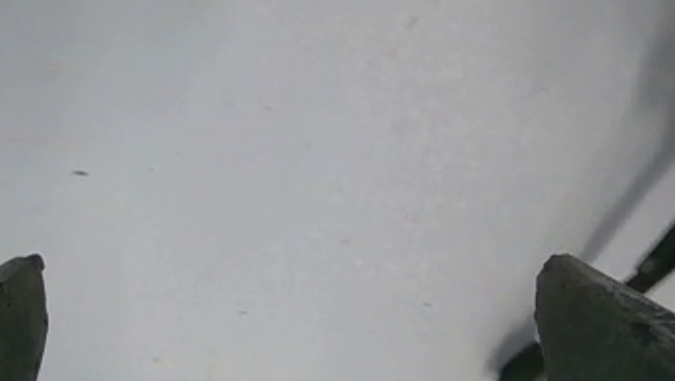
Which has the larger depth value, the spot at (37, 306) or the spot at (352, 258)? The spot at (352, 258)
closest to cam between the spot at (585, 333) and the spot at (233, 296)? The spot at (585, 333)
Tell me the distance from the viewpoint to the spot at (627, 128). 11.0 in
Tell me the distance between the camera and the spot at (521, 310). 11.7 in
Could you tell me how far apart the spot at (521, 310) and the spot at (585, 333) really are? 6.9 in
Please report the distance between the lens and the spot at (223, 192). 10.1 in
